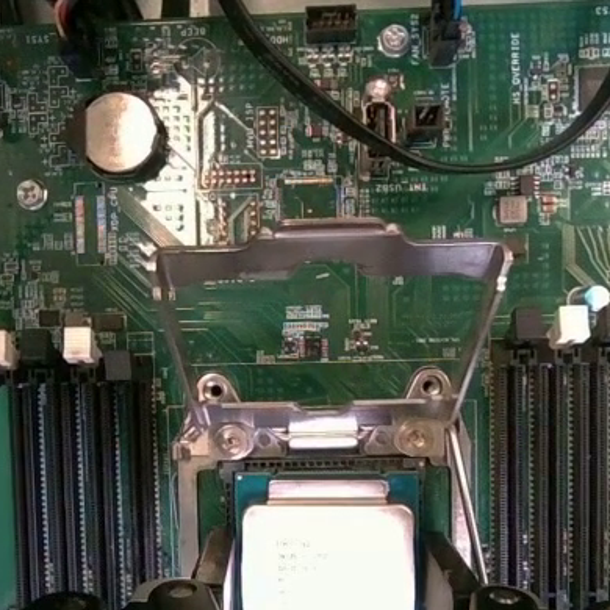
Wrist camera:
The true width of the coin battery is 2.1 cm.
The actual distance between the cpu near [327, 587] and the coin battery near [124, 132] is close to 12.2 cm.
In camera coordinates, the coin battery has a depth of 15.5 cm.
